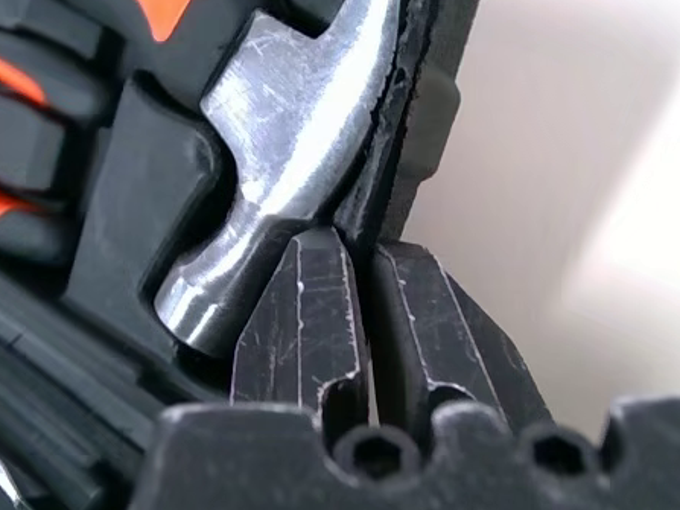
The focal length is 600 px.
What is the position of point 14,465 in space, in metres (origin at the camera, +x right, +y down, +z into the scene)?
(-0.053, 0.034, 0.096)

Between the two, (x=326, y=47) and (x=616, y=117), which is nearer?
(x=326, y=47)

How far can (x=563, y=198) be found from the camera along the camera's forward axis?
0.16m

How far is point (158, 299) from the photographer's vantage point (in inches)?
4.01

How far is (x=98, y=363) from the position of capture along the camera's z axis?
10.1 centimetres

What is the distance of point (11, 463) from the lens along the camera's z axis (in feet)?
0.32

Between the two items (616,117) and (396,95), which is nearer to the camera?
(396,95)

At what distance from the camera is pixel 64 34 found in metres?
0.14

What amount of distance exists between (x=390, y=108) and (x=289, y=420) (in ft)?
0.18

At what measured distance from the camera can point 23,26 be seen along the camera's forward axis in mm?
138

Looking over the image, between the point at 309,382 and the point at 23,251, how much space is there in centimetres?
9.3

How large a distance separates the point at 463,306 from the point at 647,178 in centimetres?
10.3

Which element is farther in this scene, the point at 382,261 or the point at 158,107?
the point at 158,107

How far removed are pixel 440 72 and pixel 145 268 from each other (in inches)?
2.28

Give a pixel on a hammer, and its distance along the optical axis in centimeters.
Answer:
(286, 99), 9.3 centimeters

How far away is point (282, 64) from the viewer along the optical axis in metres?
0.09

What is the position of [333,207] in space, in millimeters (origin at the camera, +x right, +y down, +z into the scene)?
(-1, -7, 93)

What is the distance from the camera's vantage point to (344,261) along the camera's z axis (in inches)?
3.06
